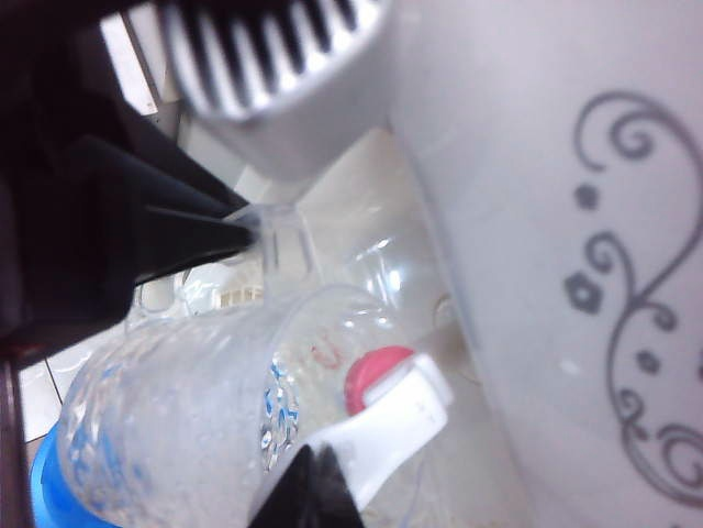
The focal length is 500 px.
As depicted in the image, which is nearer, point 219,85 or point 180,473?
point 219,85

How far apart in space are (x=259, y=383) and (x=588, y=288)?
0.249ft

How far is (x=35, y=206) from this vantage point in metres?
0.079

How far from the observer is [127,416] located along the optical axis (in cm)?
14.2

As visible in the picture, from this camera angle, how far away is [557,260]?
76 millimetres

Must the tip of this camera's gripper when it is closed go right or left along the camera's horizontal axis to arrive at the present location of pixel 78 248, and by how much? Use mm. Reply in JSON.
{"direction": "left", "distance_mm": 37}

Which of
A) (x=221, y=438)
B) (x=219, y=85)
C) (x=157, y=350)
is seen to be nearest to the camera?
(x=219, y=85)

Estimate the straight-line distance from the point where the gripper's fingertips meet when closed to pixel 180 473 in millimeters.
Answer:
50

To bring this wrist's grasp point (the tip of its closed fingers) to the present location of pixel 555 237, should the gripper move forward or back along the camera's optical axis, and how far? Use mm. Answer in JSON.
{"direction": "back", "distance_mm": 21}

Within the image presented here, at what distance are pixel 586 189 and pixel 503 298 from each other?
2.6cm

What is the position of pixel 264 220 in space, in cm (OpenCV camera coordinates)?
(-2.9, -1.3, 15.3)

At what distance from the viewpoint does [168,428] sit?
0.425ft

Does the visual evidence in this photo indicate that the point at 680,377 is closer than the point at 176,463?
Yes

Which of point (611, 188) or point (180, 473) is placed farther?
point (180, 473)

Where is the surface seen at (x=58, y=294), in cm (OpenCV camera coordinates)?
(-4.6, 0.5, 7.8)

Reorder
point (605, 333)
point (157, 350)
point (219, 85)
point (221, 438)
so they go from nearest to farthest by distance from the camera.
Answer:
point (219, 85), point (605, 333), point (221, 438), point (157, 350)

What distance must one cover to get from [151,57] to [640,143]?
0.337m

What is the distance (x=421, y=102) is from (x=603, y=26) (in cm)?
3.6

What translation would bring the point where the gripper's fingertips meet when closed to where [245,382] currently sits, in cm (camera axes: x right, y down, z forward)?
(-1.8, -0.9, 2.4)

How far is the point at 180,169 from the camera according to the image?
0.420 ft

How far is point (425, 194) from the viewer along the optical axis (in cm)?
9.7

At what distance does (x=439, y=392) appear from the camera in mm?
110

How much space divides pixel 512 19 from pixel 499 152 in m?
0.019

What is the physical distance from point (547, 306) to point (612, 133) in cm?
2.9

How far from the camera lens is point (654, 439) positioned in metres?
0.071

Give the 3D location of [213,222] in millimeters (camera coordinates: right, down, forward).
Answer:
(-38, -11, 133)

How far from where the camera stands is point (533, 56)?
2.73 inches
